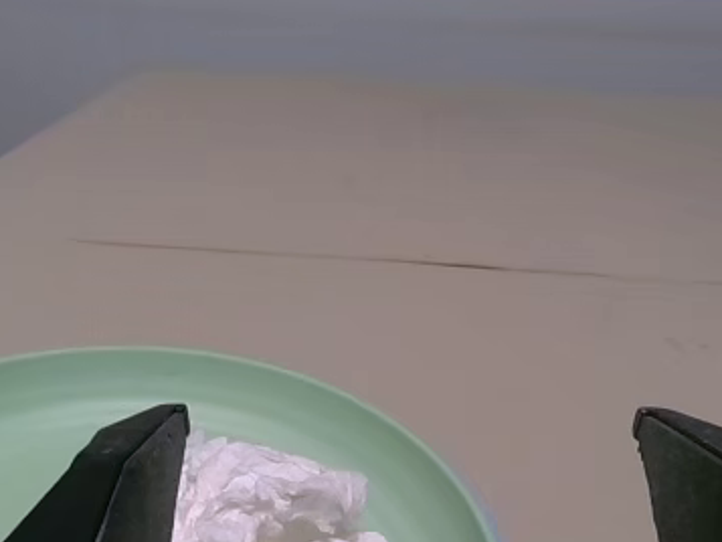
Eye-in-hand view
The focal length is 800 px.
How far away from the viewer does the surface at <686, 320> sit (centimeters)? 40 centimeters
distance from camera to the surface at <613, 57> (centimeters)? 115 centimeters
Please give distance of the surface at <686, 320> from the surface at <312, 530>. Report lengths in centimeters. 29 centimeters
If you stretched a string from the surface at <613, 57> straight to the surface at <694, 352>, how long would it be (centimeters)? 88 centimeters
Order the surface at <613, 340> and the surface at <164, 130> by distance to the camera: which is closest? the surface at <613, 340>
